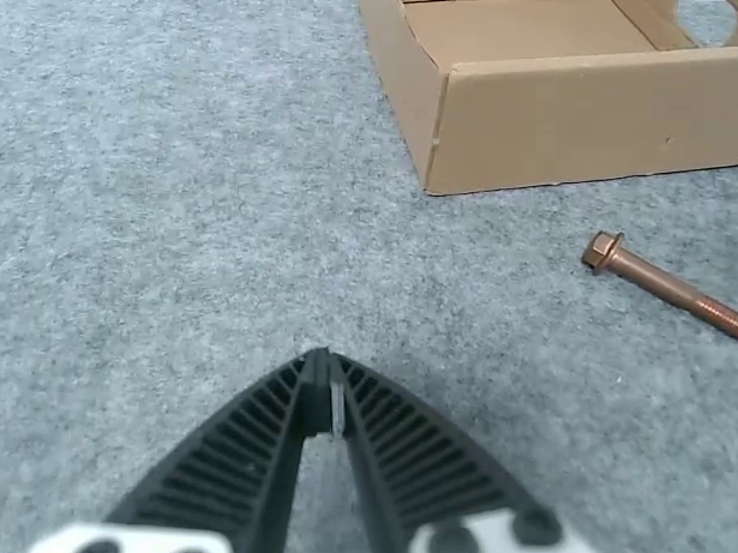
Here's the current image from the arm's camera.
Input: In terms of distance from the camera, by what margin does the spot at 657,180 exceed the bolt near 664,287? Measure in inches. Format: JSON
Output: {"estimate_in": 2.1}
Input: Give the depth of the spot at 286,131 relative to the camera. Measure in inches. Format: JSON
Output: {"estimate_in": 11.2}
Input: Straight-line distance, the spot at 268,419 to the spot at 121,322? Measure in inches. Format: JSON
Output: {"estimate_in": 5.1}
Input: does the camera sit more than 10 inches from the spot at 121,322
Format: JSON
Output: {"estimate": false}
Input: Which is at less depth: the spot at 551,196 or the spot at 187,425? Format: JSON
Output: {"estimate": "spot at 187,425"}
